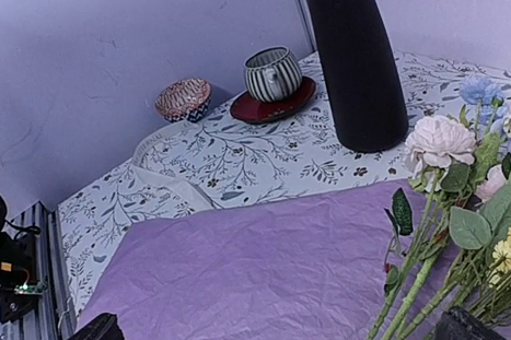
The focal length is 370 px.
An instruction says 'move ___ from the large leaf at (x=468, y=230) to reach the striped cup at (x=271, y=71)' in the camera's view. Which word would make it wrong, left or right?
right
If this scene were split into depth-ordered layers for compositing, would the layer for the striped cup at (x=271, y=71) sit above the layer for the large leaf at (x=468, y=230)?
no
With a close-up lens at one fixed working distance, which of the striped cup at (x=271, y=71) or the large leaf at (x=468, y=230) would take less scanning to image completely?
the large leaf
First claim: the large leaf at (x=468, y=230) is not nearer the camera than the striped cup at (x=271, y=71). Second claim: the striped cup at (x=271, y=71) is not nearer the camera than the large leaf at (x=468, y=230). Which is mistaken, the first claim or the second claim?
the first claim
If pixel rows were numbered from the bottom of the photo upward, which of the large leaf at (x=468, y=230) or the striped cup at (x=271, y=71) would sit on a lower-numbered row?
the large leaf
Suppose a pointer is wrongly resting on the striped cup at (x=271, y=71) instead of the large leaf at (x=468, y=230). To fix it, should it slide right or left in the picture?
right
